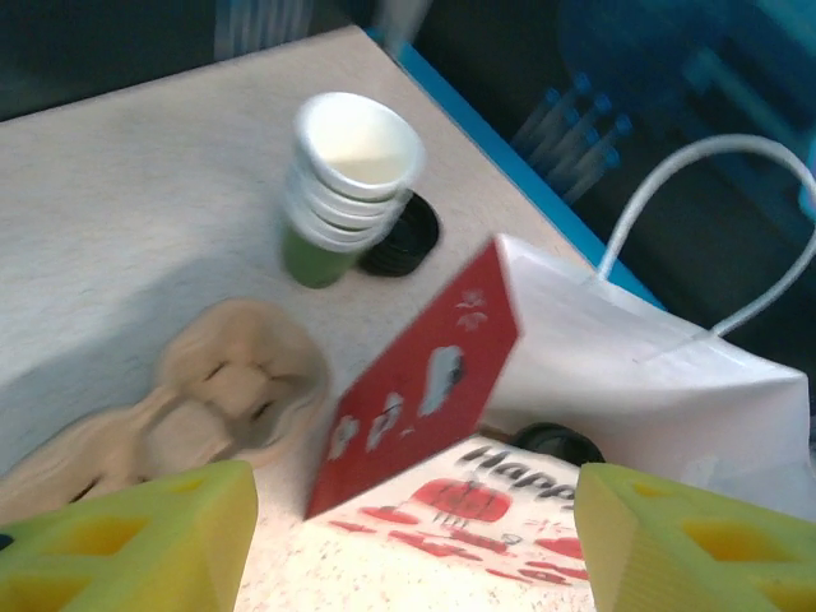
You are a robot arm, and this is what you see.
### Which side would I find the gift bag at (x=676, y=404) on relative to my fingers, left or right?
right

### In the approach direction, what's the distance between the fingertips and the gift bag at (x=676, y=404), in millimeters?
202

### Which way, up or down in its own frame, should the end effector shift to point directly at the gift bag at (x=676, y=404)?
down

